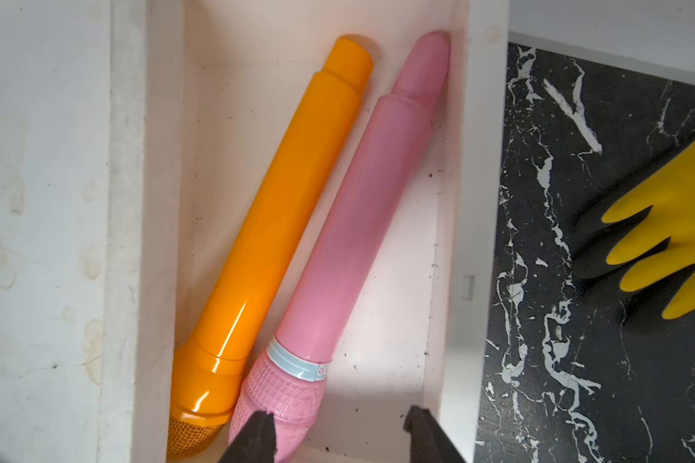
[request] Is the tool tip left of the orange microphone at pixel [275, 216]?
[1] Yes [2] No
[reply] [2]
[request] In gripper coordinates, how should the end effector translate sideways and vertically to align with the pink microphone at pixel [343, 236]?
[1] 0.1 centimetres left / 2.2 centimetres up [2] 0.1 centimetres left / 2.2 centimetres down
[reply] [1]
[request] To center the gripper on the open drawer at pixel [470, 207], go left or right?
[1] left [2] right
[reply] [2]
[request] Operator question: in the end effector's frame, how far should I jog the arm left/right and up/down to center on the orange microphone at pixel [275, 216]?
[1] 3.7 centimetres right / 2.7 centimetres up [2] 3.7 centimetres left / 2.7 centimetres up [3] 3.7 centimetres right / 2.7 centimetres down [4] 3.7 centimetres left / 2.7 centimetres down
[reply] [2]
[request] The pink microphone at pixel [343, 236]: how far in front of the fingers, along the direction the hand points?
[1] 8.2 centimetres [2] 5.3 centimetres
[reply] [1]
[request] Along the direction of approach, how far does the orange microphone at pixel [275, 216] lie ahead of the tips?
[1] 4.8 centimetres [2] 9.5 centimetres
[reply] [2]
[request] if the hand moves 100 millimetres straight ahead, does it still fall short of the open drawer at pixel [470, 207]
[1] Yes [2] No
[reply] [2]
